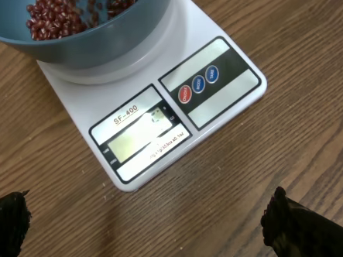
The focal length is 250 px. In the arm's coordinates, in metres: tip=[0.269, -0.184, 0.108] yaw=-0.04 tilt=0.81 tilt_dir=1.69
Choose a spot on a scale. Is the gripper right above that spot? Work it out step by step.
Scale: pixel (208, 25)
Spot straight below the gripper: (172, 207)
Gap right in the picture ≈ 0.036 m
Gap up in the picture ≈ 0.154 m
Picture right, in the arm's axes = (cos(yaw), sin(yaw)) = (cos(-0.04), sin(-0.04)) = (0.999, -0.040)
Picture up, in the arm's axes = (-sin(yaw), cos(yaw)) = (0.040, 0.999)
Move = gap right × picture right + gap up × picture up = 0.036 × (0.999, -0.040) + 0.154 × (0.040, 0.999) = (0.042, 0.152) m
New position = tip + move = (0.269, -0.184) + (0.042, 0.152) = (0.311, -0.032) m
Distance to move = √(0.042² + 0.152²) = 0.158 m
Lined up (within 0.02 m)? 0.158 ≥ 0.02, so no
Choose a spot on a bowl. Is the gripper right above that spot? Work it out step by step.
Bowl: pixel (96, 44)
Spot straight below the gripper: (172, 207)
Gap right in the picture ≈ -0.039 m
Gap up in the picture ≈ 0.094 m
Picture right, in the arm's axes = (cos(yaw), sin(yaw)) = (cos(-0.04), sin(-0.04)) = (0.999, -0.040)
Picture up, in the arm's axes = (-sin(yaw), cos(yaw)) = (0.040, 0.999)
Move = gap right × picture right + gap up × picture up = -0.039 × (0.999, -0.040) + 0.094 × (0.040, 0.999) = (-0.035, 0.095) m
New position = tip + move = (0.269, -0.184) + (-0.035, 0.095) = (0.234, -0.089) m
Distance to move = √((-0.035)² + 0.095²) = 0.101 m
Lined up (within 0.02 m)? 0.101 ≥ 0.02, so no
